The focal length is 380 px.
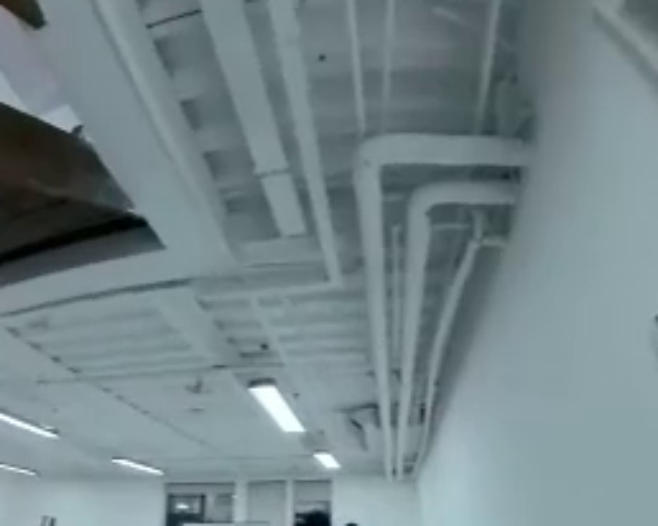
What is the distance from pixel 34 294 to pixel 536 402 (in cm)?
225.0

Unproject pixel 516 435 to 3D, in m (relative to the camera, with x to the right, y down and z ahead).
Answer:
(0.624, 0.541, 1.084)

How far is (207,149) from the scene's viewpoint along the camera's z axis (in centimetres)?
151.5

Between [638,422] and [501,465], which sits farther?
[501,465]

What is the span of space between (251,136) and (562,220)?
86.2cm

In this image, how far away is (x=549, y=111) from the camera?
3.014 feet

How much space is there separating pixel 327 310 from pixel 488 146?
142.5cm

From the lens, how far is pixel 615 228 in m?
0.62

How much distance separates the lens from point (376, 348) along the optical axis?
1959mm

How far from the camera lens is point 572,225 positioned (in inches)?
31.47

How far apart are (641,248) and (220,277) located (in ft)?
5.14

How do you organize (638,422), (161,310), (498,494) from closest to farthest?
(638,422)
(498,494)
(161,310)

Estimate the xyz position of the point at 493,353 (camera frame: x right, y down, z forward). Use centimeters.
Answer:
(65.6, 33.5, 142.3)

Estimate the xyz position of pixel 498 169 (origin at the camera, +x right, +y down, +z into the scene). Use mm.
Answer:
(515, -314, 1188)

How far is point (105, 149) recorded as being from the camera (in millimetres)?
1220

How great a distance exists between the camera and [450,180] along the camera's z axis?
3.970ft

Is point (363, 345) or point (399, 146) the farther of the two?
point (363, 345)

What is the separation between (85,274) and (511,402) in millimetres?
1862

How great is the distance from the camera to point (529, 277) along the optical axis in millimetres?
1070

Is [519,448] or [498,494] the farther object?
[498,494]

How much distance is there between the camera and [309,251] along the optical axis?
1.66m

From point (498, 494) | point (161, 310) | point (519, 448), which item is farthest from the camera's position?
point (161, 310)

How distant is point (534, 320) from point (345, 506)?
363.9 centimetres
